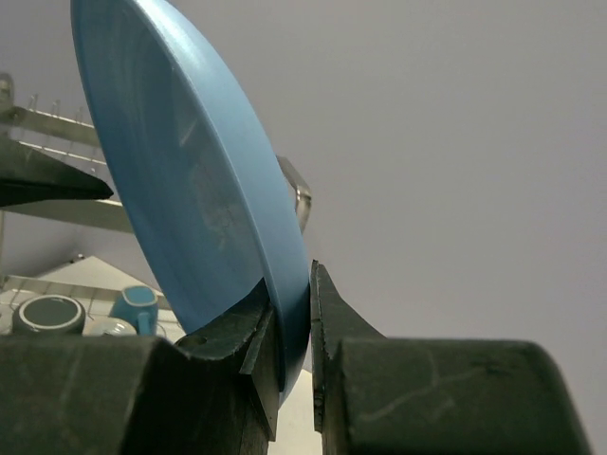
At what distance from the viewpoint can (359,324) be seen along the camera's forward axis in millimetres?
85

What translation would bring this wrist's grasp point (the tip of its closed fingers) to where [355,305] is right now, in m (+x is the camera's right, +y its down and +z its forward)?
(0.092, 0.138, 0.582)

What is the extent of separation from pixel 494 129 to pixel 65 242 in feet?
3.00

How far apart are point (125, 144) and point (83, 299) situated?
0.58 metres

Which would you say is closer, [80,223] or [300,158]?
[80,223]

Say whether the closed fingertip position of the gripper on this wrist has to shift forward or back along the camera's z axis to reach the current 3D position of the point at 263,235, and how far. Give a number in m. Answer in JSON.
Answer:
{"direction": "back", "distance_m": 0.050}

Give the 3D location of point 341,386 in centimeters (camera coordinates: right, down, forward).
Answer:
(0.3, 1.4, 3.2)

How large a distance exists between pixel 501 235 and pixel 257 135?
2.041 feet

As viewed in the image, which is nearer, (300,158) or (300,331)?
(300,331)

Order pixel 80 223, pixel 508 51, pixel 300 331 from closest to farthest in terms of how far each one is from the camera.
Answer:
pixel 300 331 < pixel 80 223 < pixel 508 51

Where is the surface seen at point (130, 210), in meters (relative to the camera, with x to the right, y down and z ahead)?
(-0.116, -0.010, 0.239)

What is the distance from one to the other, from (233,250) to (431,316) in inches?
23.11

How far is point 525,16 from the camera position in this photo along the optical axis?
544mm

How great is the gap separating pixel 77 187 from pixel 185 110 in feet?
0.22

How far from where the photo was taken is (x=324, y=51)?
63.0 cm

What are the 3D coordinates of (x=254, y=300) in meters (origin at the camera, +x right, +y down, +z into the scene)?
(-0.015, 0.020, 0.102)

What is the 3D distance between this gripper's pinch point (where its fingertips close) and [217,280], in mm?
81

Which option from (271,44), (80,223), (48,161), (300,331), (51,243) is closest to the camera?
(300,331)

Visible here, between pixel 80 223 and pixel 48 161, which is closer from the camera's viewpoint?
pixel 48 161

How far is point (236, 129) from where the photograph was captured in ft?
0.33

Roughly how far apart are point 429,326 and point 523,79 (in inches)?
17.65

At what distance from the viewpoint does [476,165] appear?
23.99 inches

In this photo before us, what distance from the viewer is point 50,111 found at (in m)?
0.66

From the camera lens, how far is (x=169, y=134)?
194 millimetres

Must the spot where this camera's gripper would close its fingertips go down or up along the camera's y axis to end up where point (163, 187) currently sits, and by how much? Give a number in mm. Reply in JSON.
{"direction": "up", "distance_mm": 41}

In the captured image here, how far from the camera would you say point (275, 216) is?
0.342ft

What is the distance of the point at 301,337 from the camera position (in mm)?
76
